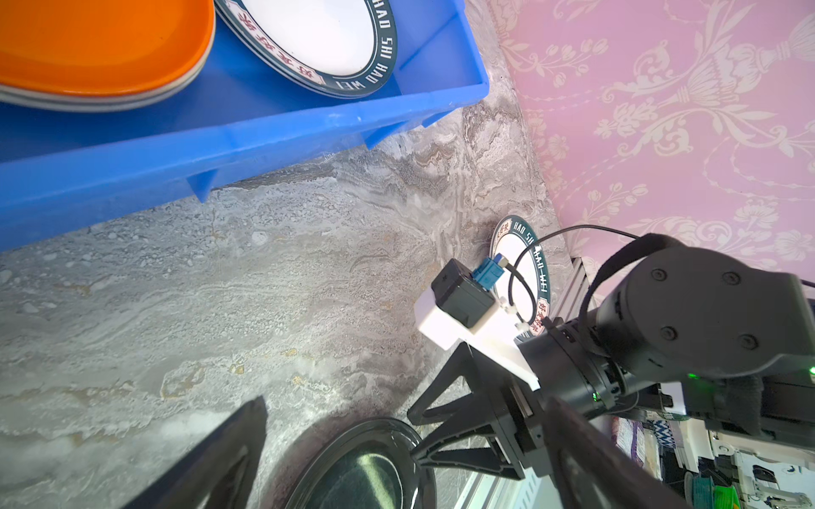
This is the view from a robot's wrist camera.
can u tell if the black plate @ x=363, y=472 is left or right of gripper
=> left
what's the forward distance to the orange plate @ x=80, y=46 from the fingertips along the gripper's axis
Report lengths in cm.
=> around 10.2 cm
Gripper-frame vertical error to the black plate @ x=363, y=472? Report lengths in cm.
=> down: 16.8 cm
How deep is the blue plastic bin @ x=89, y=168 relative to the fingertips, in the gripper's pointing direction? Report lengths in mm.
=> around 30 mm
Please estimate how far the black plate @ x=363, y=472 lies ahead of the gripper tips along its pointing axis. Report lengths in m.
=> around 0.071 m
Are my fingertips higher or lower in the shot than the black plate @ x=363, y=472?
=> higher
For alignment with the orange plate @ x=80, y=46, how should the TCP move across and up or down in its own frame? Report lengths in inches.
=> left: 6.0 in, up: 4.2 in
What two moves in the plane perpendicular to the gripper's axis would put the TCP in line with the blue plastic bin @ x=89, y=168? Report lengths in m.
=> left: 0.097 m, up: 0.069 m
